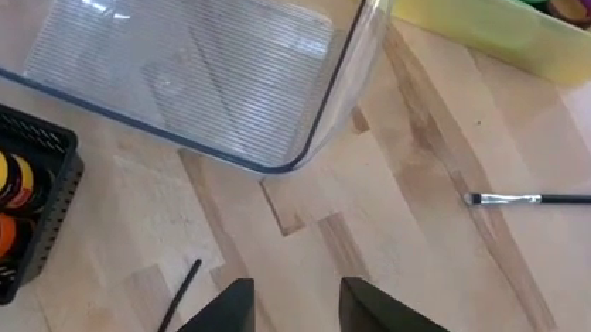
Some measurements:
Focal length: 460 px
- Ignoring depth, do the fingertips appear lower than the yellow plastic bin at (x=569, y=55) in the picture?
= yes
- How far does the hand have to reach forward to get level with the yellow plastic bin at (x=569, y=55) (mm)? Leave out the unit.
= 210
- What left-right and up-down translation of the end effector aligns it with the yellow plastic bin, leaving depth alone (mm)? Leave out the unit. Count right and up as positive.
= (180, 55)
